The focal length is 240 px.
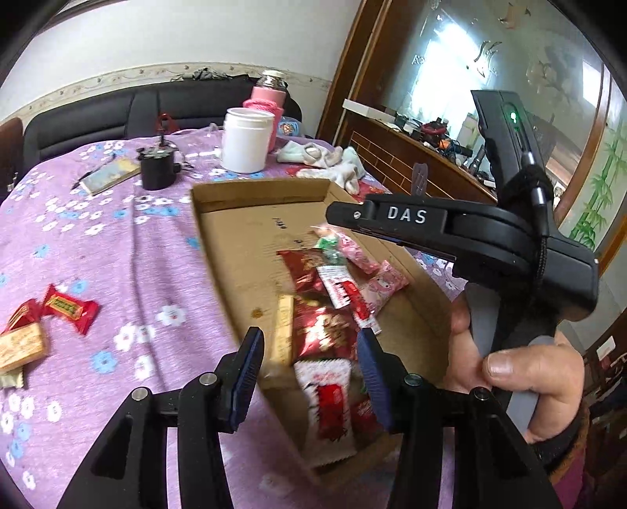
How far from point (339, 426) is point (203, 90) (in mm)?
1532

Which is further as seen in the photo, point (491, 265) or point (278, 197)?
point (278, 197)

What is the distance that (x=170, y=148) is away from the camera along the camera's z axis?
285 millimetres

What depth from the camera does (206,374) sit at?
0.077m

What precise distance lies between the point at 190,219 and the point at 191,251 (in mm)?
56

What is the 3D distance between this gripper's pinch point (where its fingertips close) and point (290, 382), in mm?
57

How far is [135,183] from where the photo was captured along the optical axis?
0.975ft

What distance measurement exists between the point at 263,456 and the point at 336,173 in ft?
1.370

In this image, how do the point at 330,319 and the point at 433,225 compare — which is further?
the point at 330,319

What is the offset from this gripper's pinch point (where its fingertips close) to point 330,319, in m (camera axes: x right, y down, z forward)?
(0.016, 0.003, 0.051)

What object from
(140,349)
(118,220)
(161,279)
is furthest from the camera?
(118,220)

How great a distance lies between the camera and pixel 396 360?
9.1 centimetres

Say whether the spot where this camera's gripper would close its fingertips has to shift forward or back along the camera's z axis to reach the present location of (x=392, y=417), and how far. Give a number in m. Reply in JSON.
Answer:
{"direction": "back", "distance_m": 0.068}

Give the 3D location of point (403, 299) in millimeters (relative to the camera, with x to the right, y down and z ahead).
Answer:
(109, 34, 262)

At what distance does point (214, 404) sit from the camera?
6.7cm

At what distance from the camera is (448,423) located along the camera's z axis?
61 millimetres

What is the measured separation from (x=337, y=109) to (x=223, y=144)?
1.373m

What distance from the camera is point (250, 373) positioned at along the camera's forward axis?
0.294ft

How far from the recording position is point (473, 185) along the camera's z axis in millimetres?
706

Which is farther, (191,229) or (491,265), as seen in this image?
(191,229)

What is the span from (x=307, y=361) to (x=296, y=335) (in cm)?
2.3

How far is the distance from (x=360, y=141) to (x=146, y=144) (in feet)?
3.642

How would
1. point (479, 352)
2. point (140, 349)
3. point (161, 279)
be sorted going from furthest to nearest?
point (161, 279) → point (140, 349) → point (479, 352)

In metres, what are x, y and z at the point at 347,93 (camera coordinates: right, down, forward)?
(0.250, -1.188, 1.283)

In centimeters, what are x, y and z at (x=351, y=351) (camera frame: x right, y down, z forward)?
(3.1, 6.0, 17.0)

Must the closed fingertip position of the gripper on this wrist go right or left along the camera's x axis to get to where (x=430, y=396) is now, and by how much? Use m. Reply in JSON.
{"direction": "right", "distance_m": 0.041}

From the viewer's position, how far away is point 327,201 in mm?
359
